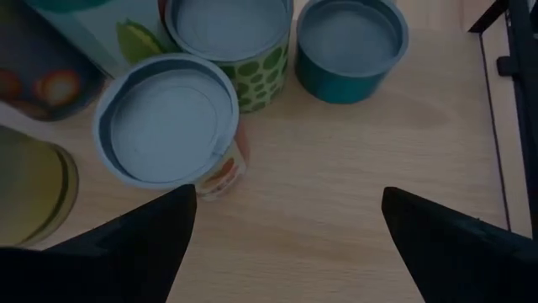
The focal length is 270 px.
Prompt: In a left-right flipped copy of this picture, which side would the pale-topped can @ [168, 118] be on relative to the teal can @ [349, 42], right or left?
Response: right

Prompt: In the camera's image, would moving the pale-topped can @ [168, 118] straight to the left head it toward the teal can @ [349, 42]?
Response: no

